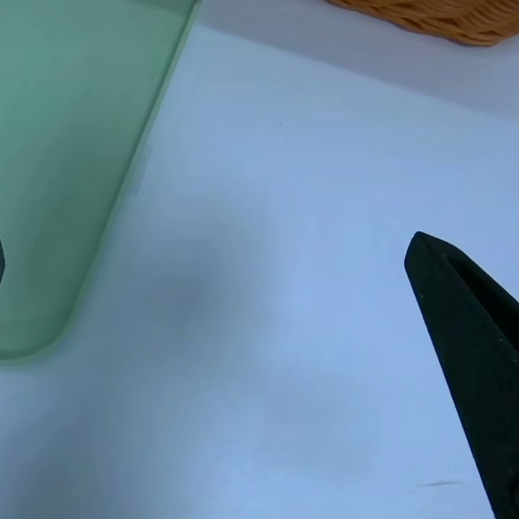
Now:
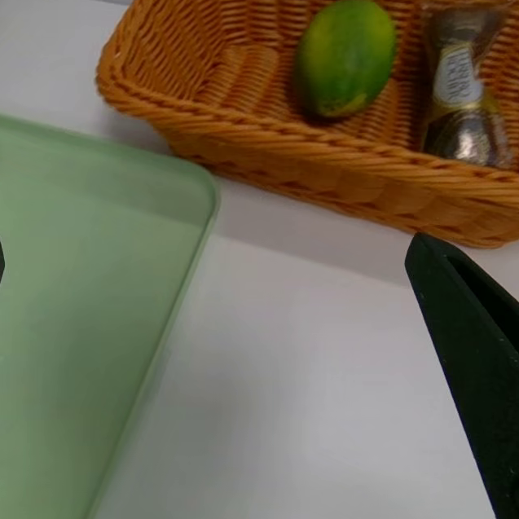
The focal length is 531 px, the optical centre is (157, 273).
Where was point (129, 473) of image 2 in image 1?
[111, 265]
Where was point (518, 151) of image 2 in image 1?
out of view
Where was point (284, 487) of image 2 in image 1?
[260, 276]
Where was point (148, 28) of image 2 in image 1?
out of view
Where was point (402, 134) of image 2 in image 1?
out of view
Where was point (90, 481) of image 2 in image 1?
[72, 273]
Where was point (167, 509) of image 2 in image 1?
[149, 297]
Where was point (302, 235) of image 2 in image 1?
[292, 28]
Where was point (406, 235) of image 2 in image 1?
[399, 31]
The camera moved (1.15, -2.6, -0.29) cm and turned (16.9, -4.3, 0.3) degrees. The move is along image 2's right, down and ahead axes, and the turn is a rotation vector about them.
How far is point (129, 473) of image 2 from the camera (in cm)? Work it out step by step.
In image 1: (111, 265)
Lens distortion: small
Without the rotation = (111, 265) rotated by (-16.9, 4.3, -0.3) degrees = (151, 426)
Parallax in y = 426 − 473 = -47 px
Pixels from centre = 426 − 273 = 153 px
Depth = (focal length × move down − pixels from centre × move ahead) ÷ parallax = (531 × (-2.6) − 153 × (-0.29)) ÷ (-47) = (-1380.6 − (-44.37)) ÷ (-47) = -1336.23 ÷ (-47) = 28.4 cm
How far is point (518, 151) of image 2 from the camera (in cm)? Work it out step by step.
In image 1: out of view, so can't triangulate
Depth ≈ 34.6 cm
